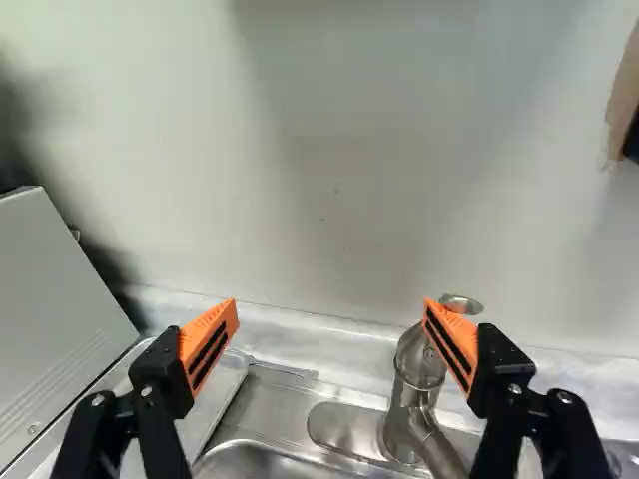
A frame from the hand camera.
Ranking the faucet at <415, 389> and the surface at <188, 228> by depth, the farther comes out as the surface at <188, 228>.
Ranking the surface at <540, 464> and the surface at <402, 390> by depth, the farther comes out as the surface at <540, 464>.
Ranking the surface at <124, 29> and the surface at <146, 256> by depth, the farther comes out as the surface at <146, 256>.
